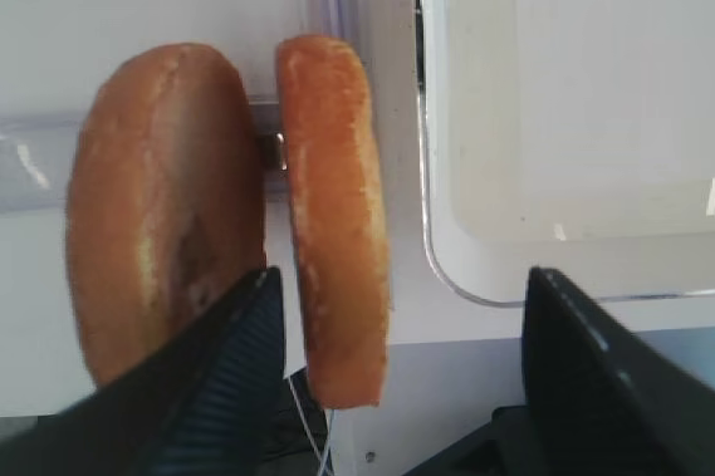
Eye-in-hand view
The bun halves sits 0.02 meters from the gripper's fingertips.
